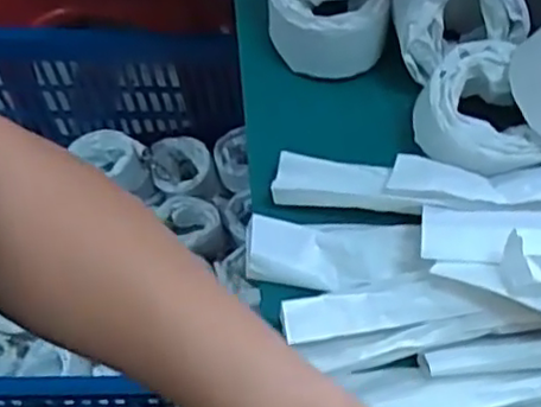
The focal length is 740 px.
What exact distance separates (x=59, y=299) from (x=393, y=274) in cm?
19.0

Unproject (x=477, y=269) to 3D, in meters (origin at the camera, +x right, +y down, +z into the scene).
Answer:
(0.114, 0.036, 0.396)

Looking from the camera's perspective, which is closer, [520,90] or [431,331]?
[431,331]

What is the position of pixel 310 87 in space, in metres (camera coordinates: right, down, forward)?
(0.035, -0.097, 0.629)

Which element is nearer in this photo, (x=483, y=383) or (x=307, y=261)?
(x=483, y=383)

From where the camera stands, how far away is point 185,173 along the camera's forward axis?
120.5 cm

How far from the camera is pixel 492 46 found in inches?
18.53

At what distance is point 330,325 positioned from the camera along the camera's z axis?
0.402 metres

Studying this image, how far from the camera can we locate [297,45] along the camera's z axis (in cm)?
52.3

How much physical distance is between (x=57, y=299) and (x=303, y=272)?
158 millimetres

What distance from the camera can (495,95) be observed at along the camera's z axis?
485 millimetres

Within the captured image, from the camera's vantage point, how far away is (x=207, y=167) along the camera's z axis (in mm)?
1155

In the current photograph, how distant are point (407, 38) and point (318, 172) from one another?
108mm

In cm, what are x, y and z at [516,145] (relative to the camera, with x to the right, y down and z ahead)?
(15.4, -3.6, 44.9)

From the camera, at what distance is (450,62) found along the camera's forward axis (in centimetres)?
46.5

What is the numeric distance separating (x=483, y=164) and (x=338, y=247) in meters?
0.106

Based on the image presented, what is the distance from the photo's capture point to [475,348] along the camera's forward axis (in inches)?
15.70

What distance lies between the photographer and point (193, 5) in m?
1.061

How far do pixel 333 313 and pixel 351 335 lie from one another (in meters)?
0.015

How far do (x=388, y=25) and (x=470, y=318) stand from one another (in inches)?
9.17
